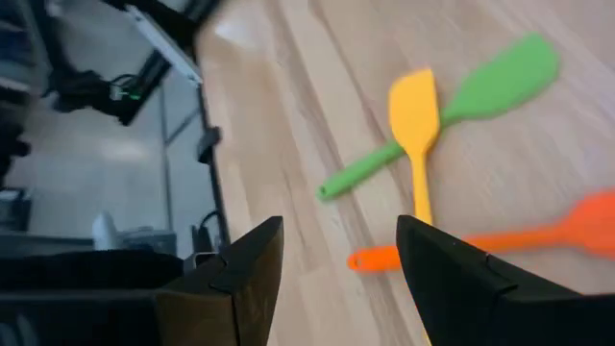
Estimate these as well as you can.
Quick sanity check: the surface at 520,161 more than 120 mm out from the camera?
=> Yes
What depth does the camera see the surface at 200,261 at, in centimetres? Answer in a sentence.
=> The depth of the surface at 200,261 is 34.9 cm.
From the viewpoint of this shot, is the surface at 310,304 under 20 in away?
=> Yes
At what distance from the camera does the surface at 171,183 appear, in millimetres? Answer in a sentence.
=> In camera coordinates, the surface at 171,183 has a depth of 2331 mm.
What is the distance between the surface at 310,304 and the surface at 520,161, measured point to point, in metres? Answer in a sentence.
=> The estimated distance from the surface at 520,161 to the surface at 310,304 is 0.211 m.
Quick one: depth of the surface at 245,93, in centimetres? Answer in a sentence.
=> In this image, the depth of the surface at 245,93 is roughly 42.7 cm.
